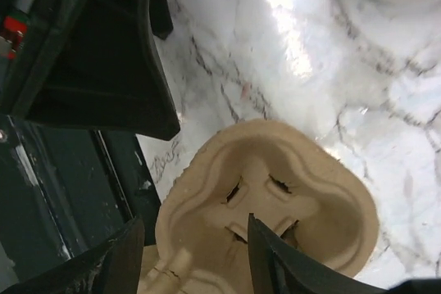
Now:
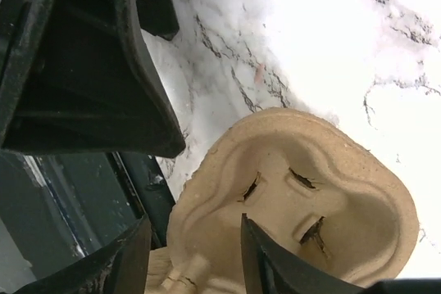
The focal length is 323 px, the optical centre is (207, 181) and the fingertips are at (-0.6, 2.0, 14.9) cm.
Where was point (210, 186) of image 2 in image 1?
[198, 182]
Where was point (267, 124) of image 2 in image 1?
[251, 128]
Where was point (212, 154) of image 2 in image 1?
[201, 153]
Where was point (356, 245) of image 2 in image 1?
[326, 244]
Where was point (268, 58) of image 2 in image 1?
[254, 78]
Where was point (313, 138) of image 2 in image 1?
[290, 143]
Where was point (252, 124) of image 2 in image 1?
[238, 128]
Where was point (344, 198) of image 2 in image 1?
[317, 203]
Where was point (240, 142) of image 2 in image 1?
[227, 143]
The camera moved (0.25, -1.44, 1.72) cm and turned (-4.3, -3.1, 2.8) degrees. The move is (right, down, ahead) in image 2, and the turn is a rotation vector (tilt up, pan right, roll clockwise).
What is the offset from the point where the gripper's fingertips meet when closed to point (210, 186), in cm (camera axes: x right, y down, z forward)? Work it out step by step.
Match in image 1: (198, 182)
Lens distortion: small
With the camera's turn undone = (198, 182) rotated by (4.3, 3.1, -2.8) degrees = (215, 158)
Disparity in y = 158 - 186 = -28 px
Pixels from centre = 158 - 181 = -23 px
Depth = (focal length * move down - pixels from centre * move ahead) / disparity = (323 * (-1.44) - (-23) * 1.72) / (-28) = (-465.12 - (-39.56)) / (-28) = -425.56 / (-28) = 15.2 cm
Right of the camera = (x - centre x) * depth / focal length = (210 - 207) * 15.2 / 323 = 0.1 cm
Down from the camera = (y - centre y) * depth / focal length = (186 - 181) * 15.2 / 323 = 0.2 cm
From the fingertips = (right, down, depth) - fingertips = (0.1, 0.2, 15.2) - (-0.6, 2.0, 14.9) = (0.7, -1.8, 0.3) cm
Between the fingers? no
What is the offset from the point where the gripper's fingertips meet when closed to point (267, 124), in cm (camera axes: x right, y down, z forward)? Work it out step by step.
Match in image 1: (251, 128)
Lens distortion: small
With the camera's turn undone = (251, 128) rotated by (4.3, 3.1, -2.8) degrees = (266, 100)
Disparity in y = 100 - 124 = -24 px
Pixels from centre = 100 - 181 = -81 px
Depth = (focal length * move down - pixels from centre * move ahead) / disparity = (323 * (-1.44) - (-81) * 1.72) / (-24) = (-465.12 - (-139.32)) / (-24) = -325.8 / (-24) = 13.6 cm
Right of the camera = (x - centre x) * depth / focal length = (267 - 207) * 13.6 / 323 = 2.5 cm
Down from the camera = (y - centre y) * depth / focal length = (124 - 181) * 13.6 / 323 = -2.4 cm
From the fingertips = (right, down, depth) - fingertips = (2.5, -2.4, 13.6) - (-0.6, 2.0, 14.9) = (3.1, -4.4, -1.3) cm
Between the fingers? no
